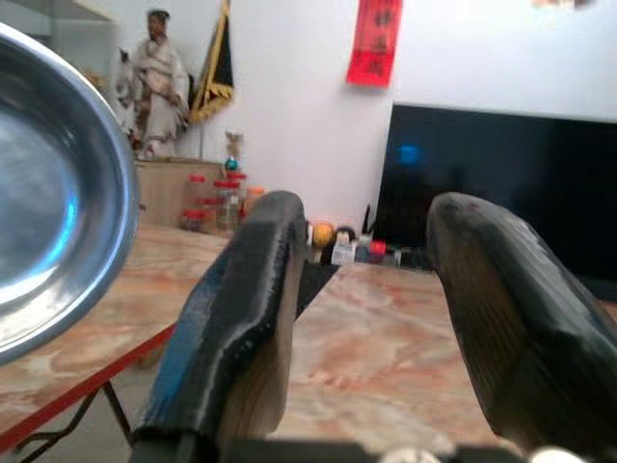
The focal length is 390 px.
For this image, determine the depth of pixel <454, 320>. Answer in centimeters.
8.6

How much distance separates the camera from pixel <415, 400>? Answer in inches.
15.3

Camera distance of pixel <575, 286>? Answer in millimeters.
61

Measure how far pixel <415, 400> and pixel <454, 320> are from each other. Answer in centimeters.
34.8

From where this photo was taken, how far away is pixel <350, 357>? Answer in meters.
0.466

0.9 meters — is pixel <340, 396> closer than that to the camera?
Yes.

